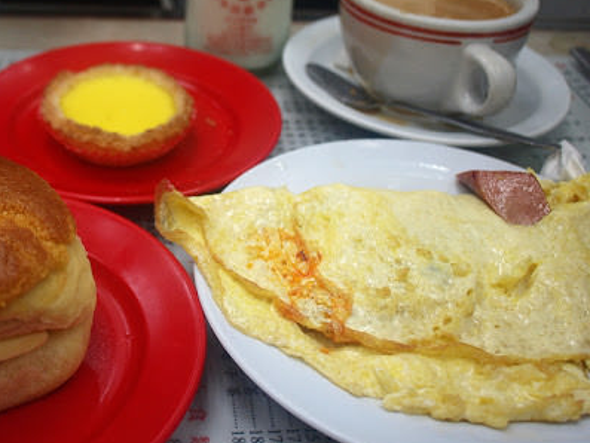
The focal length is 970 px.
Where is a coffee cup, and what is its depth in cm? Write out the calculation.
Location: (436, 28)
Endpoints: (339, 0), (517, 54)
Size in the image = √((517 - 339)² + (54 - 0)²) = 186 px
Real size ≈ 9.0 cm
Depth = focal length · real size / size in the image = 970 · 9.0 / 186 = 46.9 cm
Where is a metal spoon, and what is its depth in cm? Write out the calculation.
Location: (375, 104)
Endpoints: (306, 72), (556, 149)
Size in the image = √((556 - 306)² + (149 - 72)²) = 262 px
Real size ≈ 13.3 cm
Depth = focal length · real size / size in the image = 970 · 13.3 / 262 = 49.2 cm
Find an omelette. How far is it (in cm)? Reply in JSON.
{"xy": [419, 295], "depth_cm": 35.9}
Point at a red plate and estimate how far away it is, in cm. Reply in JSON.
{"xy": [187, 167], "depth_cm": 44.9}
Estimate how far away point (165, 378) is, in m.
0.334
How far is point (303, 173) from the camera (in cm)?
42.2
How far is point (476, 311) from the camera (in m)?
0.360
